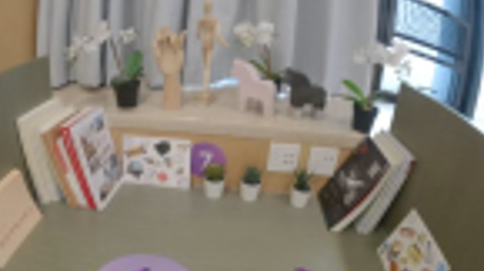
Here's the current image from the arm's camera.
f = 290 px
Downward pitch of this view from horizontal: 23°
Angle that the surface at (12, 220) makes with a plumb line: 15°
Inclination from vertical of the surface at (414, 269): 23°
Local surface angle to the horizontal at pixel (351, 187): 63°
